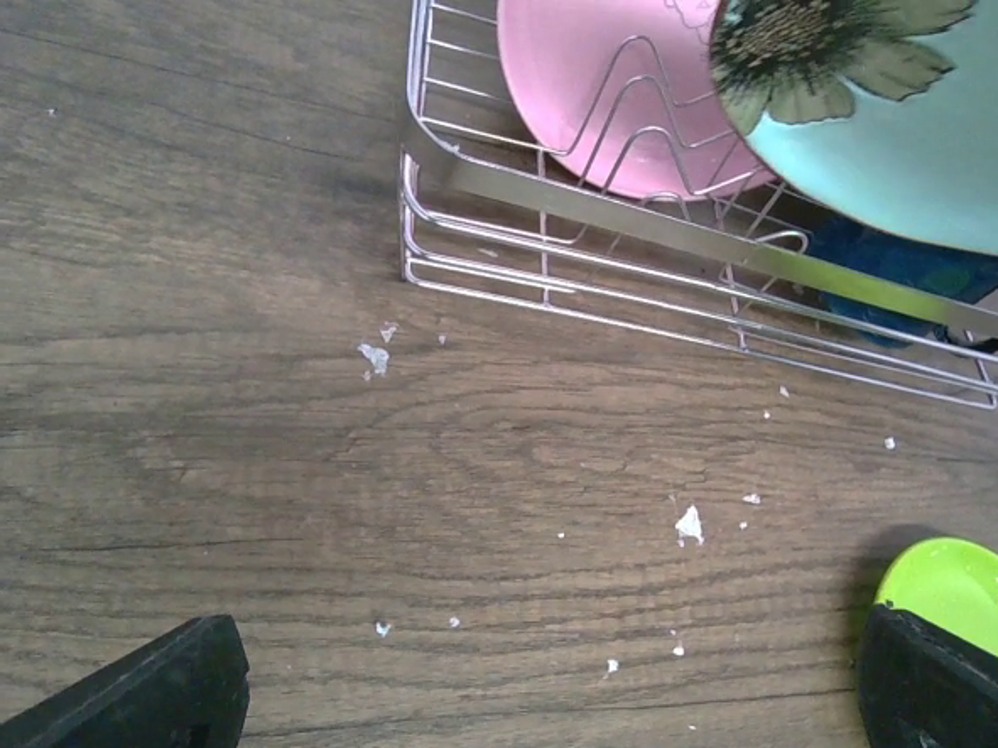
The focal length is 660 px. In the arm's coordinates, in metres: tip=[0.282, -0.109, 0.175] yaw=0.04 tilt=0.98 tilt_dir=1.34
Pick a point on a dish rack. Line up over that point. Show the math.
Dish rack: at (504, 228)
Spot straight below the gripper: (375, 716)
Error right in the image ≈ 0.037 m
Error up in the image ≈ 0.231 m
Image right, in the arm's axes = (cos(yaw), sin(yaw)) = (cos(0.04), sin(0.04)) = (0.999, 0.040)
Image up, in the arm's axes = (-sin(yaw), cos(yaw)) = (-0.040, 0.999)
Move = error right · image right + error up · image up = 0.037 · (0.999, 0.040) + 0.231 · (-0.040, 0.999) = (0.028, 0.232) m
New position = tip + move = (0.282, -0.109) + (0.028, 0.232) = (0.310, 0.123) m
Distance to move = √(0.028² + 0.232²) = 0.234 m
Lined up before moving (within 0.02 m)? 0.234 ≥ 0.02, so no
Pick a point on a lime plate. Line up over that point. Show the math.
Lime plate: at (951, 581)
Spot straight below the gripper: (375, 716)
Error right in the image ≈ 0.296 m
Error up in the image ≈ 0.070 m
Image right, in the arm's axes = (cos(yaw), sin(yaw)) = (cos(0.04), sin(0.04)) = (0.999, 0.040)
Image up, in the arm's axes = (-sin(yaw), cos(yaw)) = (-0.040, 0.999)
Move = error right · image right + error up · image up = 0.296 · (0.999, 0.040) + 0.070 · (-0.040, 0.999) = (0.293, 0.082) m
New position = tip + move = (0.282, -0.109) + (0.293, 0.082) = (0.575, -0.027) m
Distance to move = √(0.293² + 0.082²) = 0.304 m
Lined up before moving (within 0.02 m)? 0.304 ≥ 0.02, so no
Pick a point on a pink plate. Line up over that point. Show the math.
Pink plate: at (561, 46)
Spot straight below the gripper: (375, 716)
Error right in the image ≈ 0.040 m
Error up in the image ≈ 0.285 m
Image right, in the arm's axes = (cos(yaw), sin(yaw)) = (cos(0.04), sin(0.04)) = (0.999, 0.040)
Image up, in the arm's axes = (-sin(yaw), cos(yaw)) = (-0.040, 0.999)
Move = error right · image right + error up · image up = 0.040 · (0.999, 0.040) + 0.285 · (-0.040, 0.999) = (0.029, 0.286) m
New position = tip + move = (0.282, -0.109) + (0.029, 0.286) = (0.311, 0.177) m
Distance to move = √(0.029² + 0.286²) = 0.287 m
Lined up before moving (within 0.02 m)? 0.287 ≥ 0.02, so no
